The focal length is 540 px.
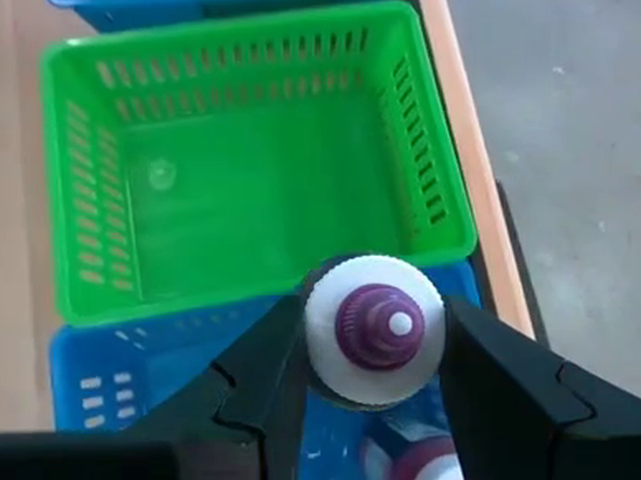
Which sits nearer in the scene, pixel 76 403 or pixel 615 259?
pixel 76 403

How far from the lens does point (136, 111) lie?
0.25 metres

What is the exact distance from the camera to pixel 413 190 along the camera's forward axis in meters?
0.24

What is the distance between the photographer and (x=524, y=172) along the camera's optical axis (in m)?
1.16

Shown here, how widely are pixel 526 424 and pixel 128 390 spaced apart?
0.19m

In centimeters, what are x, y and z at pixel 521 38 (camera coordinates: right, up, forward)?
(46.6, 46.8, 122.9)

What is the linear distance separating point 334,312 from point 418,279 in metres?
0.02

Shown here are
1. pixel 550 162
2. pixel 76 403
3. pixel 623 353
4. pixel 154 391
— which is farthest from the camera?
pixel 550 162

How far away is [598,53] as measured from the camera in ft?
4.07

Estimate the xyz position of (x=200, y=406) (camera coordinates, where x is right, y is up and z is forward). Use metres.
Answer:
(-0.014, -0.020, 0.064)

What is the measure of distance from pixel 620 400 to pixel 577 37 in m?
1.40

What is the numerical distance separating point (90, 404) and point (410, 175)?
156 mm

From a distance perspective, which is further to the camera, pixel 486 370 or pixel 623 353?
pixel 623 353

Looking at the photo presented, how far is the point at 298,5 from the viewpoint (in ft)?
0.75

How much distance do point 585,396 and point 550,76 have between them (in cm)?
131.2

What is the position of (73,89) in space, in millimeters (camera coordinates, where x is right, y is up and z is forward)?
(-99, 61, 217)

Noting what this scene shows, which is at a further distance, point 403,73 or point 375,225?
point 375,225

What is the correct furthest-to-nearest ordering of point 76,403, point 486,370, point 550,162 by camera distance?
1. point 550,162
2. point 76,403
3. point 486,370

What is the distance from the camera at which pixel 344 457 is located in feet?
0.77

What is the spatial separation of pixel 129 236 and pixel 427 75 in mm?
149

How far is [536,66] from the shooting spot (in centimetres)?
121.6

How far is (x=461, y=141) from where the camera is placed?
260mm

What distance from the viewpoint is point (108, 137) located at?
9.62 inches
